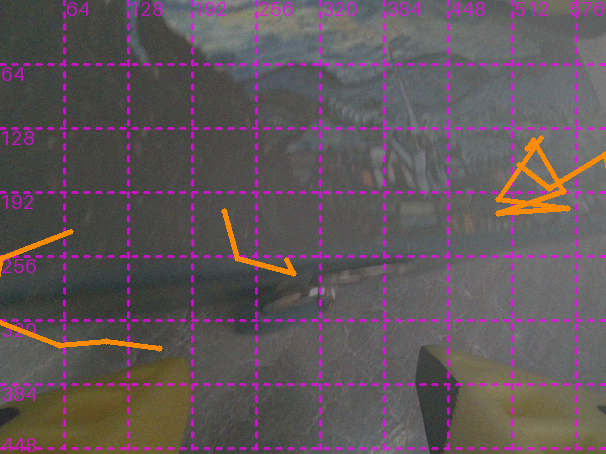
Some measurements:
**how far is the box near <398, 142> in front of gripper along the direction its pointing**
0.5 centimeters

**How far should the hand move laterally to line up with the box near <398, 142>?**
Right: 1.9 centimeters

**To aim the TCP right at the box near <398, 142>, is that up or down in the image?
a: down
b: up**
b: up

